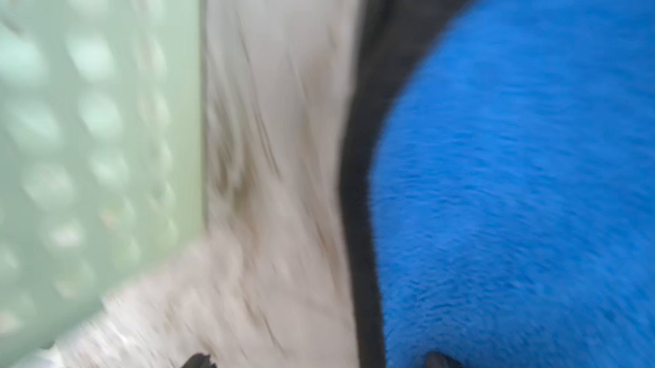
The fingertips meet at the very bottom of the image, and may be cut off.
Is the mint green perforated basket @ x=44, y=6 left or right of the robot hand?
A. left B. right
A

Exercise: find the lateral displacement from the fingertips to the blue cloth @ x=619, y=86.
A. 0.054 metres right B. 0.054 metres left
A

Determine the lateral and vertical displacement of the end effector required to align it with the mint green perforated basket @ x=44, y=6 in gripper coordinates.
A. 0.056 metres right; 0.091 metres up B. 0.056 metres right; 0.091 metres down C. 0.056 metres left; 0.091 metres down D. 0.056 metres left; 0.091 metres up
D

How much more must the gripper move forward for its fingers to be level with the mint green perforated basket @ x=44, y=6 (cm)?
0.8 centimetres

